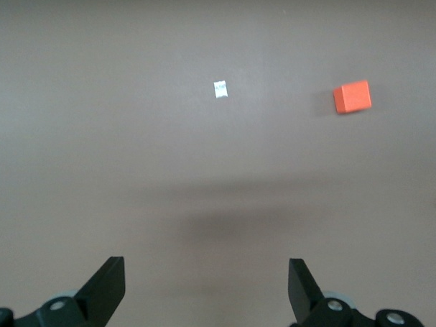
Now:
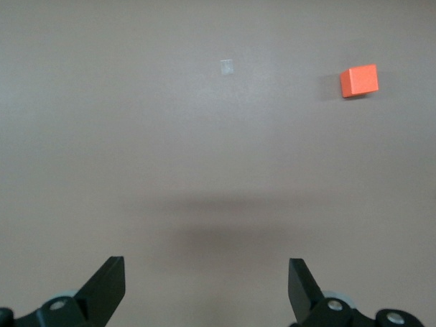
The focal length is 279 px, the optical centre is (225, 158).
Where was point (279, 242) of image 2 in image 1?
[280, 256]
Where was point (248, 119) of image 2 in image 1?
[244, 138]
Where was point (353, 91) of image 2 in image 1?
[346, 108]
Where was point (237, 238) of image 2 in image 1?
[239, 255]
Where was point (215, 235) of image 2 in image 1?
[217, 252]
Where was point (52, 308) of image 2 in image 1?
on the gripper
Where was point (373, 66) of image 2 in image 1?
[365, 82]
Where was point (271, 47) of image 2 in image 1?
[263, 66]
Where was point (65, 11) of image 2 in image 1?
[58, 39]
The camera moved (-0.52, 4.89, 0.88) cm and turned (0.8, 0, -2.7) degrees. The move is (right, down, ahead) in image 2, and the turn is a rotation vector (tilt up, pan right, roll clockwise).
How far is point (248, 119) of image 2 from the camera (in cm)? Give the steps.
Same point in image 1: (244, 138)
Lens distortion: small
With the camera's turn undone = (244, 138) rotated by (-0.8, 0, 2.7) degrees = (245, 143)
Parallax in y = 143 - 119 = 24 px
Pixels from centre = 143 - 158 = -15 px
Depth = (focal length * move down - pixels from centre * move ahead) / parallax = (279 * 4.89 - (-15) * 0.88) / 24 = (1364.31 - (-13.2)) / 24 = 1377.51 / 24 = 57.4 cm
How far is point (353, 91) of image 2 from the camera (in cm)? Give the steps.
Same point in image 1: (346, 108)
Lens distortion: small
With the camera's turn undone = (346, 108) rotated by (-0.8, 0, 2.7) degrees = (348, 118)
Parallax in y = 118 - 91 = 27 px
Pixels from centre = 118 - 158 = -40 px
Depth = (focal length * move down - pixels from centre * move ahead) / parallax = (279 * 4.89 - (-40) * 0.88) / 27 = (1364.31 - (-35.2)) / 27 = 1399.51 / 27 = 51.8 cm
